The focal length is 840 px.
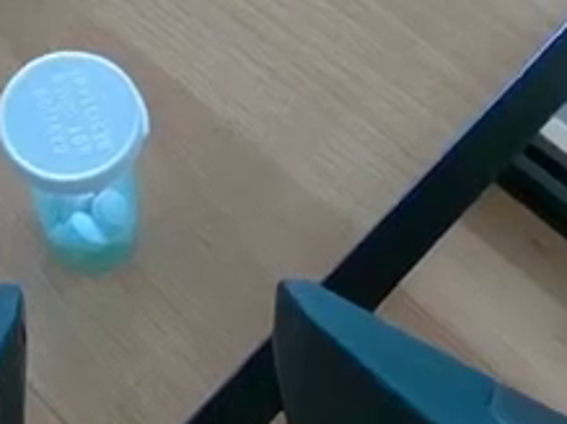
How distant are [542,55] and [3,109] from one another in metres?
0.12

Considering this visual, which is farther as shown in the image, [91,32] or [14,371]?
[91,32]

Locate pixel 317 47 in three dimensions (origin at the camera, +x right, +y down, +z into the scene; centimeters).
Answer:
(0.8, -4.4, 22.9)

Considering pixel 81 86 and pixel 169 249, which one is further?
pixel 169 249

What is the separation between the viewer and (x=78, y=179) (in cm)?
14.4

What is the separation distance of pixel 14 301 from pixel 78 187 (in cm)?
5.5

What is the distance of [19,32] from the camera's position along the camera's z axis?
0.22 m

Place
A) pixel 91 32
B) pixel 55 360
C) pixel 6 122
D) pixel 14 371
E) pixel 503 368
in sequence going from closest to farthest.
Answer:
pixel 14 371
pixel 6 122
pixel 55 360
pixel 91 32
pixel 503 368

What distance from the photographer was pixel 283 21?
0.757ft

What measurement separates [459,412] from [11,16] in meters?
0.18

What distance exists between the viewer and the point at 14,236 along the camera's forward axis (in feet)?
0.65

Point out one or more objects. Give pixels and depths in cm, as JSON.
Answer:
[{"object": "white cap", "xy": [73, 117], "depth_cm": 14.7}]

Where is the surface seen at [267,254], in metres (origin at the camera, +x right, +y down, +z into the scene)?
(-0.005, 0.010, 0.207)

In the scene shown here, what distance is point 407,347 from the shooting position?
91mm

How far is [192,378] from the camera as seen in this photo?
193 mm

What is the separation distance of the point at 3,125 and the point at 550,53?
0.398ft

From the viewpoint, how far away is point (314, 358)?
97mm

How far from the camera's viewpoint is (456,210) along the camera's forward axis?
0.18 meters
